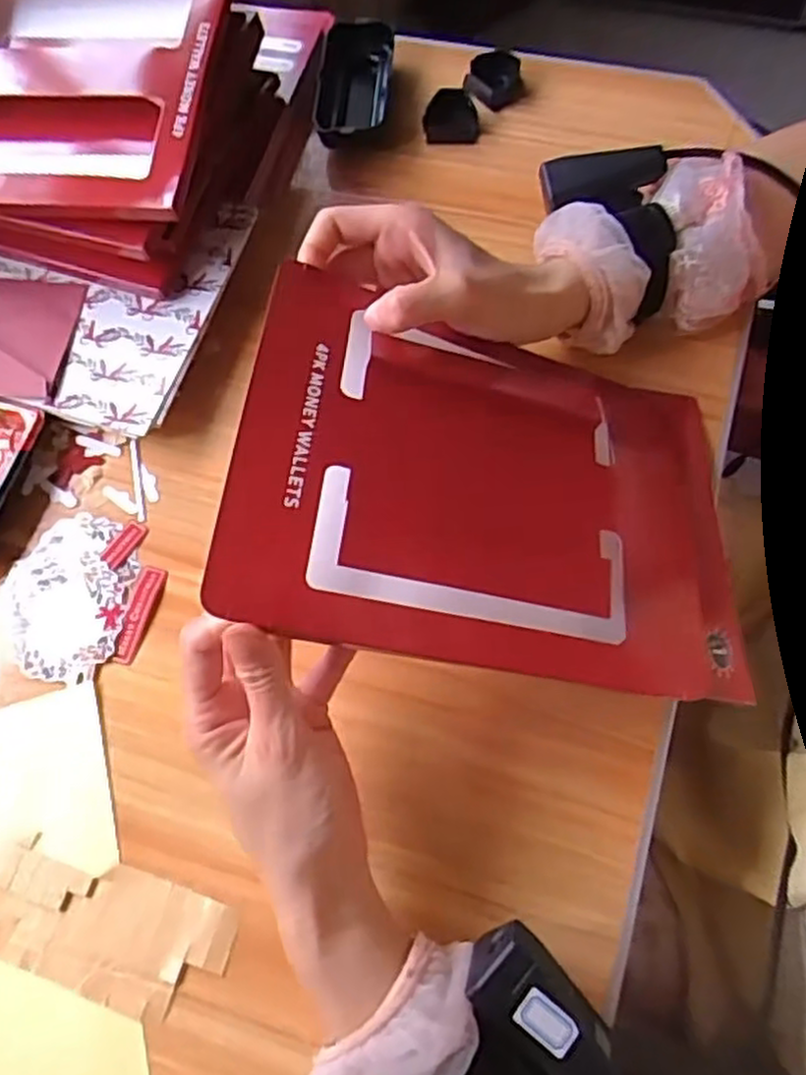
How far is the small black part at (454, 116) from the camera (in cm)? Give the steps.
Endpoints: (422, 119), (479, 119)
True size: about 4.1 cm
Size in pixels = 479 - 422 = 57 px
Focal length: about 740 px
Depth = focal length * true size / size in pixels = 740 * 4.1 / 57 = 53.2 cm
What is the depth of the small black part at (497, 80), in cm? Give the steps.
Endpoints: (495, 49), (495, 112)
True size: about 4.7 cm
Size in pixels = 112 - 49 = 63 px
Depth = focal length * true size / size in pixels = 740 * 4.7 / 63 = 55.2 cm
